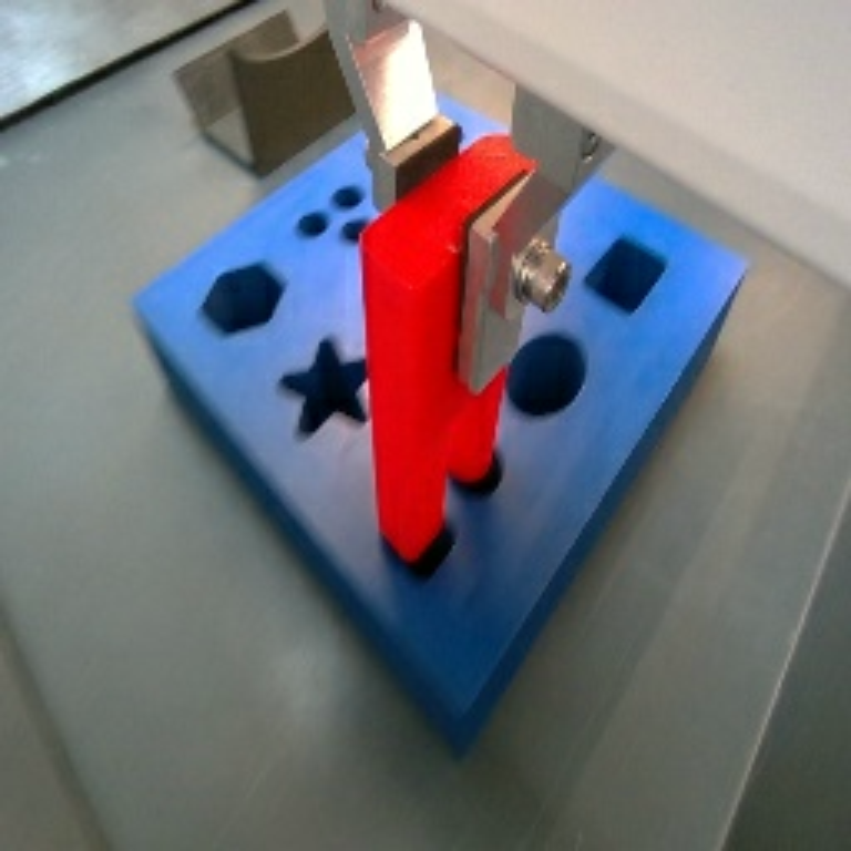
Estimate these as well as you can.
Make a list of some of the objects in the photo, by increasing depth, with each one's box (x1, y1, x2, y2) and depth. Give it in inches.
blue shape sorter block: [136, 136, 745, 748]; 9.1 in
gray curved bracket: [176, 13, 352, 176]; 15.2 in

